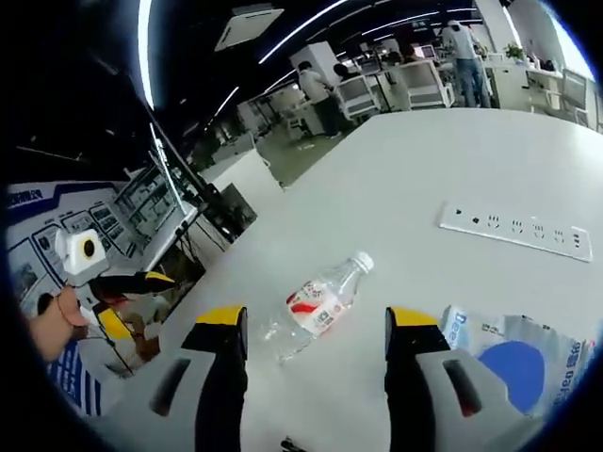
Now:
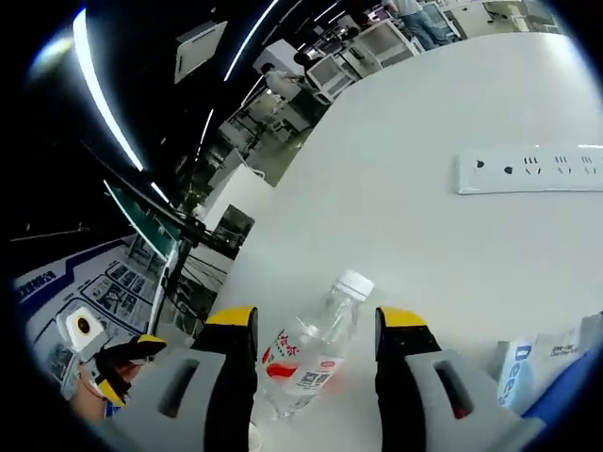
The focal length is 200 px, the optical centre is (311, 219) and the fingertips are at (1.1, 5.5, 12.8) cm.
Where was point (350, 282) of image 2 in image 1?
[360, 257]
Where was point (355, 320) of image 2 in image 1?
[355, 286]
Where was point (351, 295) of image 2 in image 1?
[360, 266]
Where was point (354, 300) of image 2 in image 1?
[361, 270]
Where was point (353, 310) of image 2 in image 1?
[358, 277]
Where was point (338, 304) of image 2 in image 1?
[352, 269]
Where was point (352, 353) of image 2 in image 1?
[354, 307]
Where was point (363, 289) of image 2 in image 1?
[367, 264]
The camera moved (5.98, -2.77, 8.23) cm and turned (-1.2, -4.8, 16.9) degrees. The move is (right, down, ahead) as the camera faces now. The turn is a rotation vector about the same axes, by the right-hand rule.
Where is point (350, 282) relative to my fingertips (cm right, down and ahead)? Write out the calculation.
In image 1: (360, 257)
Lens distortion: small
Corrected for the turn = (360, 257) rotated by (1.2, 4.8, -16.9) degrees = (386, 235)
Parallax in y = 235 − 282 = -47 px
Pixels from centre = 235 − 219 = 16 px
Depth = (focal length × move down − pixels from centre × move ahead) ÷ parallax = (200 × (-2.77) − 16 × 8.23) ÷ (-47) = (-554 − 131.68) ÷ (-47) = -685.68 ÷ (-47) = 14.6 cm
Right of the camera ≈ 3.0 cm
Down from the camera ≈ 4.8 cm
From the fingertips = (right, down, depth) − fingertips = (3.0, 4.8, 14.6) − (1.1, 5.5, 12.8) = (1.9, -0.7, 1.8) cm
Between the fingers? no
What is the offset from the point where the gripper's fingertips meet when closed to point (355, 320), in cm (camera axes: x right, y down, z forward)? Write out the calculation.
In image 1: (355, 286)
Lens distortion: too large to triangulate
Depth ≈ 15.1 cm
Right of the camera ≈ 3.7 cm
Down from the camera ≈ 8.6 cm
From the fingertips = (right, down, depth) − fingertips = (3.7, 8.6, 15.1) − (1.1, 5.5, 12.8) = (2.6, 3.1, 2.3) cm
Between the fingers? no
